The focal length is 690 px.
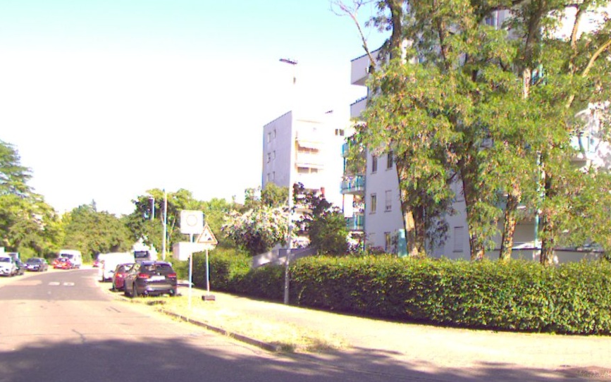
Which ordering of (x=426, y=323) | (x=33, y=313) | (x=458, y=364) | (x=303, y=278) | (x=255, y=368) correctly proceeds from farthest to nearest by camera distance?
(x=303, y=278) > (x=33, y=313) > (x=426, y=323) > (x=458, y=364) > (x=255, y=368)

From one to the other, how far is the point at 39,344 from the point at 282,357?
4.39 meters

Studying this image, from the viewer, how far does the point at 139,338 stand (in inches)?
526

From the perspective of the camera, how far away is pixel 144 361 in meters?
10.3

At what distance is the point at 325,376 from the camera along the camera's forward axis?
959cm

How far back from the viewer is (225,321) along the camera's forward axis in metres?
16.5

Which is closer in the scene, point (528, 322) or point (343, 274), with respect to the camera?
point (528, 322)

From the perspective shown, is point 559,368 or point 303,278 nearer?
point 559,368

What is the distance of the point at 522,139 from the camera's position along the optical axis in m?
19.0

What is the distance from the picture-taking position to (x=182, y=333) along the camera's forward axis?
49.1ft

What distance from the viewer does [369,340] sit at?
13.4m

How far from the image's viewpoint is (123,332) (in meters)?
14.4

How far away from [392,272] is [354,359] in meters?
6.98

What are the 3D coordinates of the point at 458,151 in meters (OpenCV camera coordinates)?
(5.11, -1.23, 23.24)

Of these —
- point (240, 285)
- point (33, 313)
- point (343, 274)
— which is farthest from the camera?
point (240, 285)

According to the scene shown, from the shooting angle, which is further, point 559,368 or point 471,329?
point 471,329

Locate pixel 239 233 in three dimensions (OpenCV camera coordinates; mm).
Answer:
(-4813, 3073, 51367)

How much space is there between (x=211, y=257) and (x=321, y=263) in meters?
13.9

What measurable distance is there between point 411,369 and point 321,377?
1.77m

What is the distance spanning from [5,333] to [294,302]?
1097 centimetres

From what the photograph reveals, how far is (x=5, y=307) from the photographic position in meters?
20.5

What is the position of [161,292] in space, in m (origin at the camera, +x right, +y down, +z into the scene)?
(-5.63, 3.87, 27.26)

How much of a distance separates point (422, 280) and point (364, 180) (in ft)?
111
